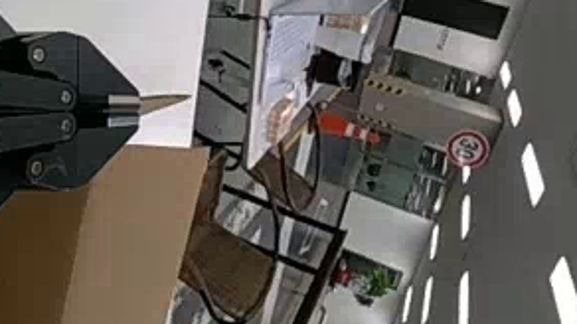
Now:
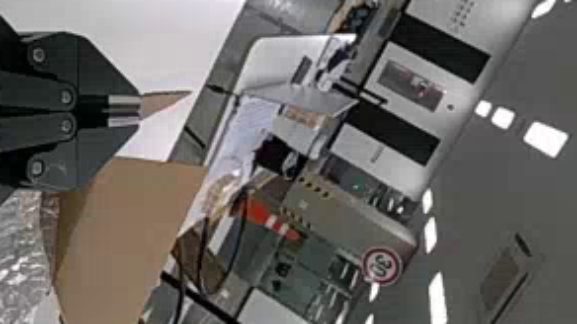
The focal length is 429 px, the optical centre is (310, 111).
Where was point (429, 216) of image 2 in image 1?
[510, 89]
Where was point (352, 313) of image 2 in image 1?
[448, 196]
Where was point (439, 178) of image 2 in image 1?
[514, 49]
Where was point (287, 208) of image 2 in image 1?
[364, 113]
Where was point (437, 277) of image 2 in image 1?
[528, 148]
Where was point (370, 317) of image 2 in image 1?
[466, 197]
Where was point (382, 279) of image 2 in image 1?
[471, 161]
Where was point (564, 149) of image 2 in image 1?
out of view
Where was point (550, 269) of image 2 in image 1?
out of view
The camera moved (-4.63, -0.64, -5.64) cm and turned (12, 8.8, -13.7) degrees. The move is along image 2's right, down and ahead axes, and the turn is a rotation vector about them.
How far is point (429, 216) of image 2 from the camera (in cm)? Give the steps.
Match in image 1: (510, 89)
Lens distortion: small
Without the rotation = (510, 89) rotated by (-12, -8.8, 13.7) degrees = (427, 216)
Shift in x = 427 - 429 = -2 px, too small to triangulate
Depth by eye ≈ 833.8 cm
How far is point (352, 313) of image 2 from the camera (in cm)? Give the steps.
Match in image 1: (448, 196)
Lens distortion: small
Without the rotation = (448, 196) rotated by (-12, -8.8, 13.7) degrees = (350, 314)
Shift in x = 350 - 352 = -2 px, too small to triangulate
Depth by eye ≈ 995.4 cm
